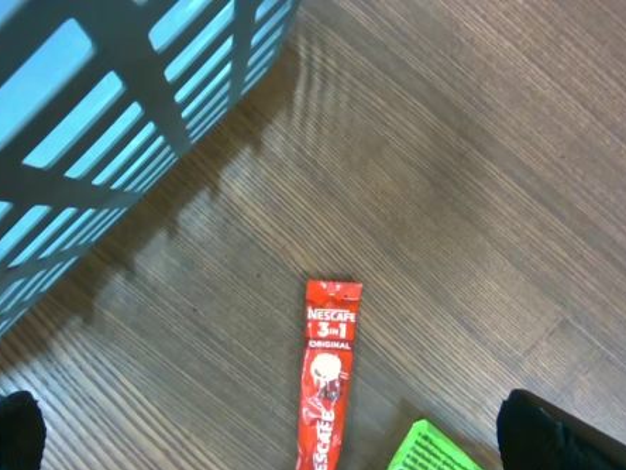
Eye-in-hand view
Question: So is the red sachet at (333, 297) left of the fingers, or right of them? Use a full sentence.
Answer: The red sachet at (333, 297) is positioned to the gripper's right.

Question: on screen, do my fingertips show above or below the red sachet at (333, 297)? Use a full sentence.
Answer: In the image, the fingertips are below the red sachet at (333, 297).

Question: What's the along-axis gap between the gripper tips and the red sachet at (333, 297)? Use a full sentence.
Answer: The axial distance from the jaws to the red sachet at (333, 297) is 6.9 inches.

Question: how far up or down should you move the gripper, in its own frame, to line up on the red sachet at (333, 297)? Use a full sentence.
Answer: The up/down offset of the red sachet at (333, 297) from the tool axis, in the gripper frame, is 3.0 inches down.

